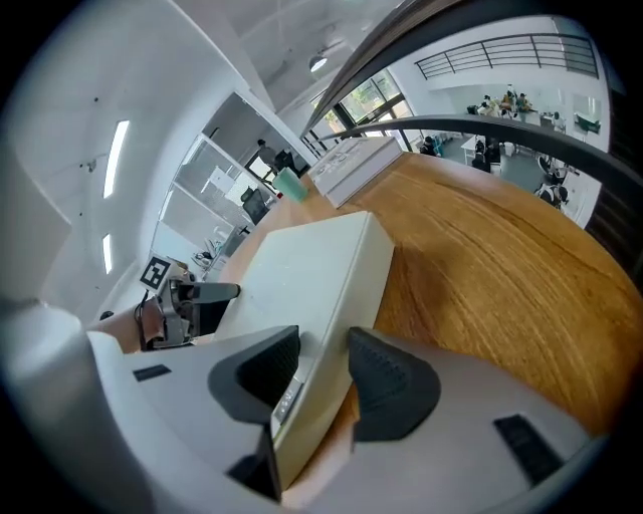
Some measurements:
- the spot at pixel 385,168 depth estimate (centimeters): 24.5
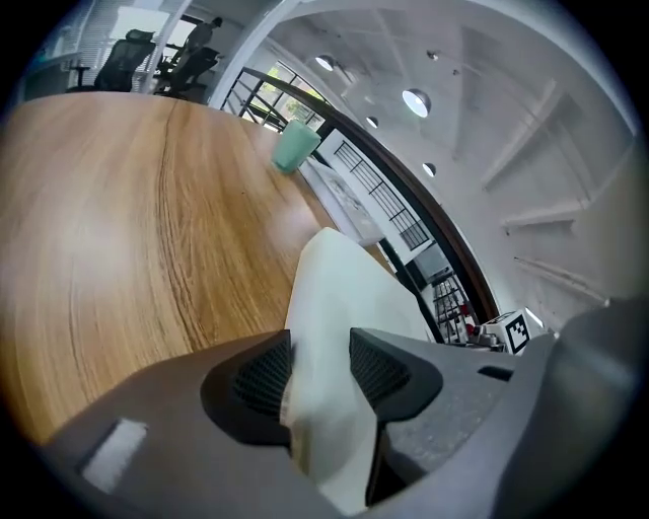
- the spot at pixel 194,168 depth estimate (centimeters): 15.3
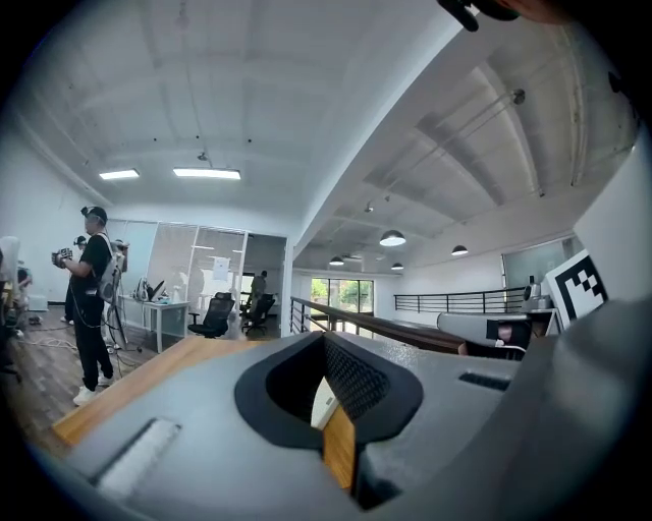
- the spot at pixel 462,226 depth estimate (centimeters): 443.4
